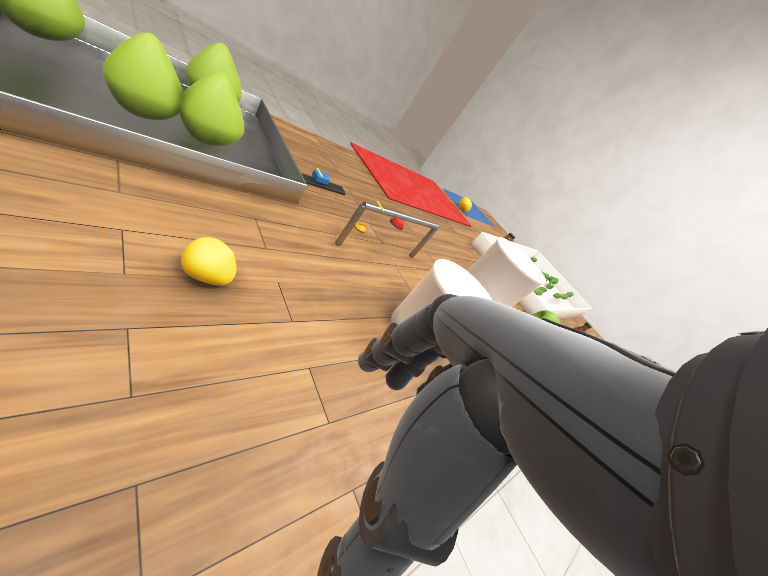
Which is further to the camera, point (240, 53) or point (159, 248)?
point (240, 53)

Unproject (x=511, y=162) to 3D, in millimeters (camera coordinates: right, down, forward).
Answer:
(2000, -1969, 4923)

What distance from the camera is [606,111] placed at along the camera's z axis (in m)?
4.060

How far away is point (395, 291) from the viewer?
1.069m

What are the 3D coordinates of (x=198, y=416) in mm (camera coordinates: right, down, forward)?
(-289, 200, 489)

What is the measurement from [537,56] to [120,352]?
6.152 meters

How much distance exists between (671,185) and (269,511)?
4899 mm

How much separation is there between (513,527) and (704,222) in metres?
3.784

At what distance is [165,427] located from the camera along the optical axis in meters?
0.456

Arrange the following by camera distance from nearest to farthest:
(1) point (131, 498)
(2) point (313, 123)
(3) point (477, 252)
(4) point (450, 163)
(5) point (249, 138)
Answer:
(1) point (131, 498) → (5) point (249, 138) → (3) point (477, 252) → (2) point (313, 123) → (4) point (450, 163)

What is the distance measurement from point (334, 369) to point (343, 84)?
22.016 feet

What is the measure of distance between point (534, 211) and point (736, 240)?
6.870 ft

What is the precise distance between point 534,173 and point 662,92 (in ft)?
5.059

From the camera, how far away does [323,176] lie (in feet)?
4.035

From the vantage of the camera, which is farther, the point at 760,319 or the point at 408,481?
the point at 760,319

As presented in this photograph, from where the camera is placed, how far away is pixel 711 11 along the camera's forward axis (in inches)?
134.41

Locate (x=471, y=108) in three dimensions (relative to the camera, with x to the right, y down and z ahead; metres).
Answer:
(1.523, -3.124, 5.462)

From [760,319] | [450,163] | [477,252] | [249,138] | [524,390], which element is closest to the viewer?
[524,390]

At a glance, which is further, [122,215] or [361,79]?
[361,79]

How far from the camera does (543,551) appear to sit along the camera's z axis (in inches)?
70.48

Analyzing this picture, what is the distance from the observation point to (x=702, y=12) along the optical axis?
3.463m

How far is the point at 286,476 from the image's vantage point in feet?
1.655

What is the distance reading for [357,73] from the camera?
595.2 centimetres
